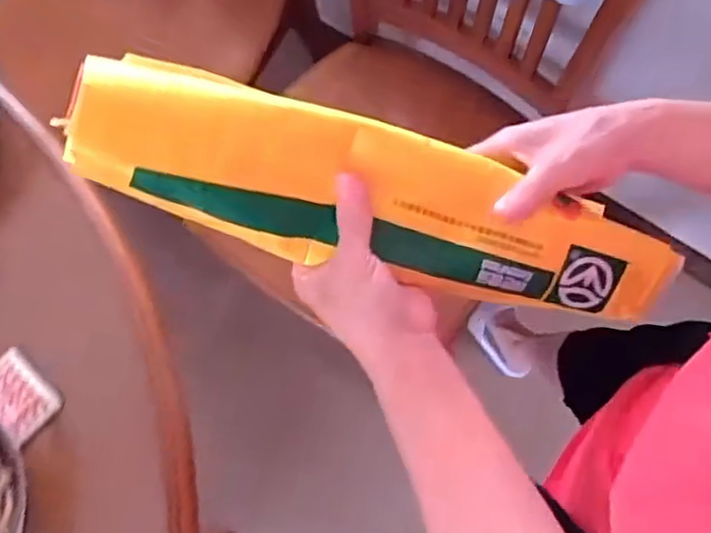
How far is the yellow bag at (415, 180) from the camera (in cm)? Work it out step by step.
Endpoints: (67, 114), (667, 286)
True size ≈ 37.7 cm
Size in pixels = √((667 - 67)² + (286 - 114)²) = 624 px
Focal length ≈ 680 px
Distance from the camera = focal length × true size / size in pixels = 680 × 37.7 / 624 = 41.1 cm
